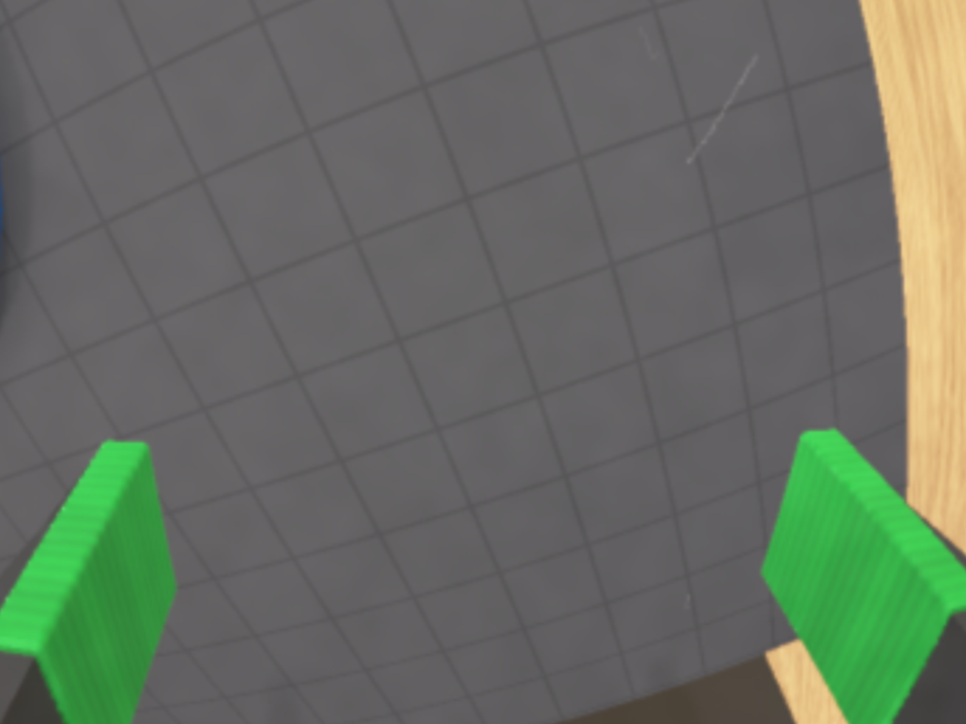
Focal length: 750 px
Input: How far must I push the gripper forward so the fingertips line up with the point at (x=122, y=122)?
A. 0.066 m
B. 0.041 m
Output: B
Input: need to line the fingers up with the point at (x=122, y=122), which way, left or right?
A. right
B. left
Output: B
